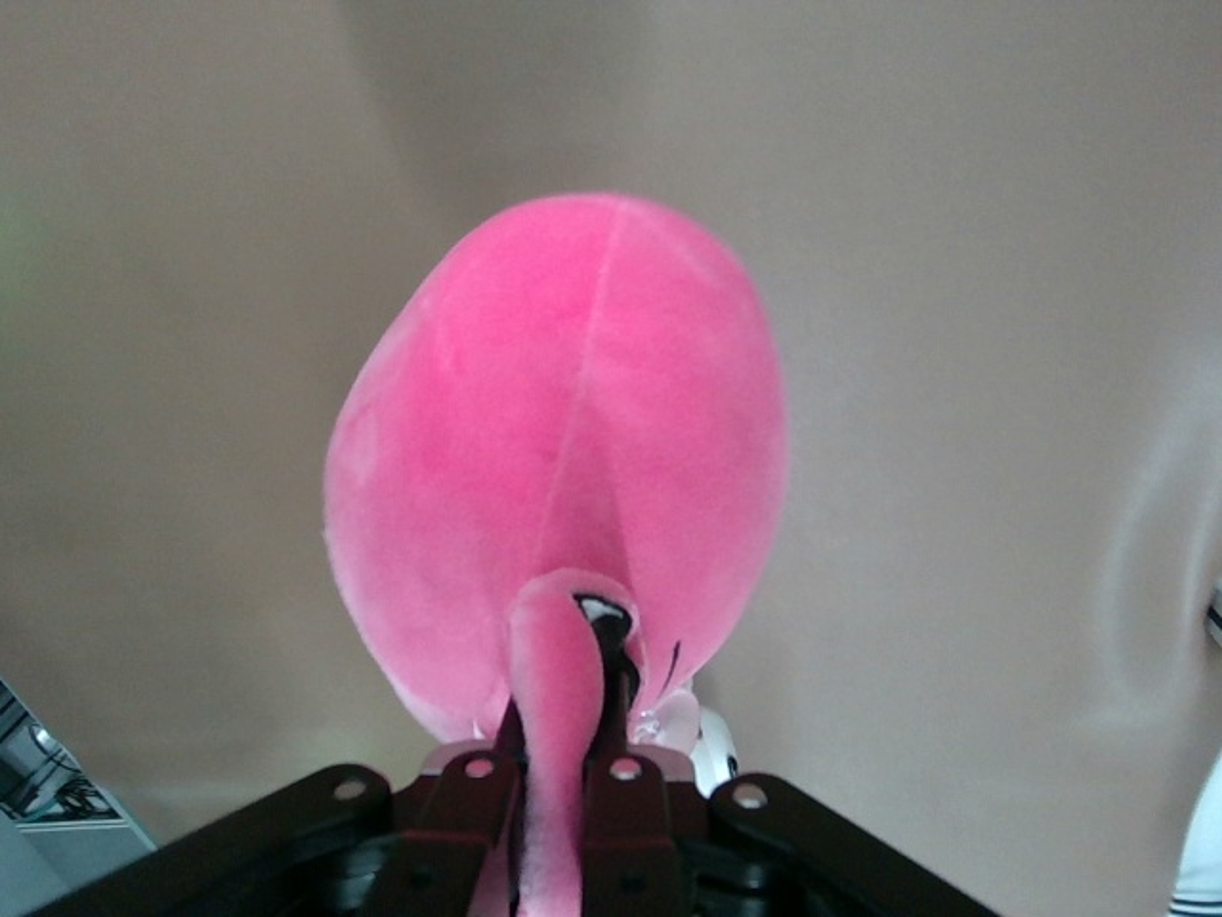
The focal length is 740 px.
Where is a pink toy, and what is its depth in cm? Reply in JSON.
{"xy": [562, 425], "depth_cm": 16.9}
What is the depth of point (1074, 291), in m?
0.451
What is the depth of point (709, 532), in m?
0.180
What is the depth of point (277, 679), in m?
0.719
